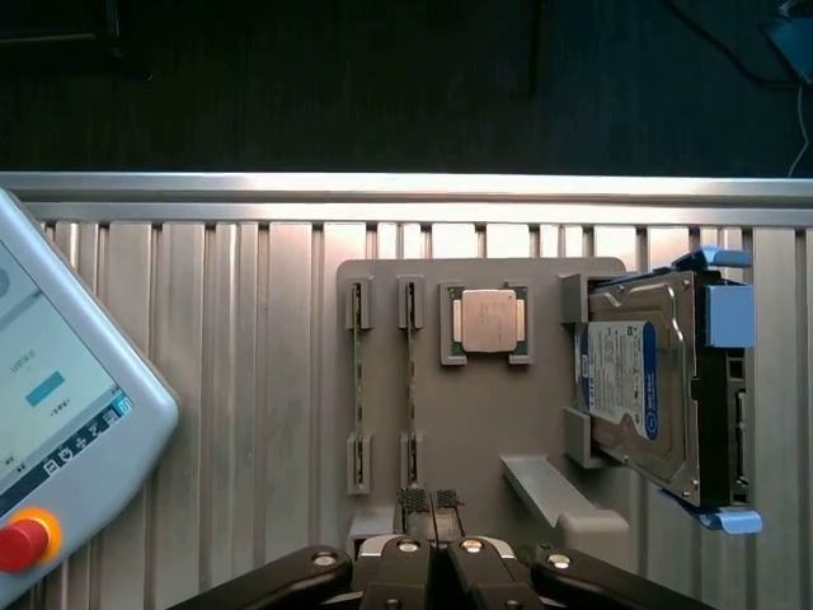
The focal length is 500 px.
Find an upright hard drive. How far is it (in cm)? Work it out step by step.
Location: (642, 389)
Opposite edges: (664, 272), (664, 488)
Size in pixels = 488 − 272 = 216 px
True size ≈ 10.2 cm
Depth = focal length × true size ÷ size in pixels = 500 × 10.2 ÷ 216 = 23.6 cm
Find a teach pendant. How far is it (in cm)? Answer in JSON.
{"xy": [64, 421], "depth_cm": 32.9}
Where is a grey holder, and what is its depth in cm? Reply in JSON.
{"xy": [488, 439], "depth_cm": 35.6}
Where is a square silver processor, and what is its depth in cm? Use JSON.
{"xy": [488, 318], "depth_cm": 34.4}
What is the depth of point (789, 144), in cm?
123.5
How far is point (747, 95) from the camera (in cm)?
124.2
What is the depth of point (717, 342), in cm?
20.6
